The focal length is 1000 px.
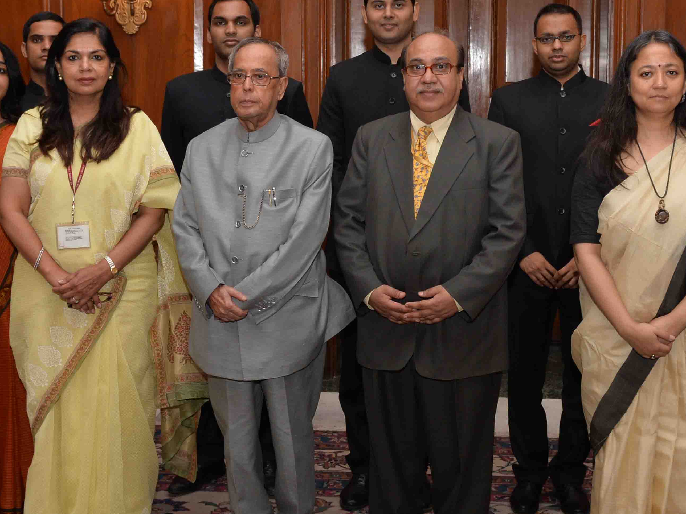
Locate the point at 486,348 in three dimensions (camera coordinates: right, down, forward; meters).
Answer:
(0.44, 0.28, 3.08)

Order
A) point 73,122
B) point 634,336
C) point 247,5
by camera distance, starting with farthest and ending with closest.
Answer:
point 247,5 → point 73,122 → point 634,336

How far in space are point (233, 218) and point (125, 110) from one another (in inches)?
24.5

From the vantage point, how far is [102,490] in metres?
3.22

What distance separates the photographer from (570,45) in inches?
147

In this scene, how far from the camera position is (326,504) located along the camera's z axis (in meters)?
3.89

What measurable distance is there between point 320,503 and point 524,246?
1289mm

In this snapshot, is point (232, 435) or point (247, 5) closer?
point (232, 435)

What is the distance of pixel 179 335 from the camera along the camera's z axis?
3556mm

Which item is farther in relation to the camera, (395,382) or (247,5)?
(247,5)

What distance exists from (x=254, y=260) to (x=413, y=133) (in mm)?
655

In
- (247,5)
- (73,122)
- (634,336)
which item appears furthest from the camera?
(247,5)

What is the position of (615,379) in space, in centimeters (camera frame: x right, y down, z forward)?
(78, 35, 286)

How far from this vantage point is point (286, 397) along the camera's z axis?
308 cm

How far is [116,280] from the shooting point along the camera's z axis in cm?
326

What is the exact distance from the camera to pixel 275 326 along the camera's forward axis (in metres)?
3.05

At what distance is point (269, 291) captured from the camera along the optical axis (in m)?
2.99

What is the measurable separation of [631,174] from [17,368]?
208 centimetres

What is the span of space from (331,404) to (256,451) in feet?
7.54

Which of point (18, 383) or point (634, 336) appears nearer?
point (634, 336)

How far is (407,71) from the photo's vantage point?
313 cm

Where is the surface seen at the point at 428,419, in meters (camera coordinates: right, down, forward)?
(0.26, 0.51, 3.12)

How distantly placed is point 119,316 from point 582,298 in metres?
1.48
